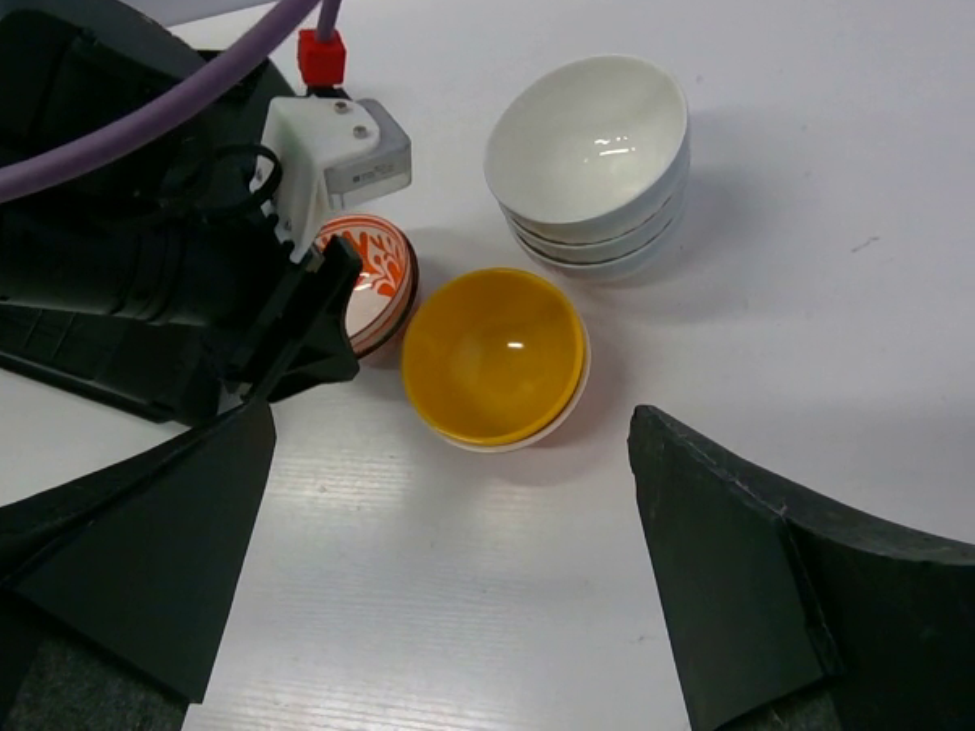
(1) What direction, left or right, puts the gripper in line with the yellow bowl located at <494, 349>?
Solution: Right for the yellow bowl located at <494, 349>.
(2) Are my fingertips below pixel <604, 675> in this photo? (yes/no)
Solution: No.
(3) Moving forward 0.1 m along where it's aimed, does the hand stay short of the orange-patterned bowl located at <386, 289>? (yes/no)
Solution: Yes
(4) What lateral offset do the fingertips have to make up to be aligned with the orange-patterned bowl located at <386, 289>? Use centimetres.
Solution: Approximately 5.8 cm left.
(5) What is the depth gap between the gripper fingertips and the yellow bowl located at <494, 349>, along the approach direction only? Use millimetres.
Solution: Roughly 183 mm ahead of the tips.
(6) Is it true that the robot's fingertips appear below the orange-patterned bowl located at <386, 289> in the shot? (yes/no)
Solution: Yes.
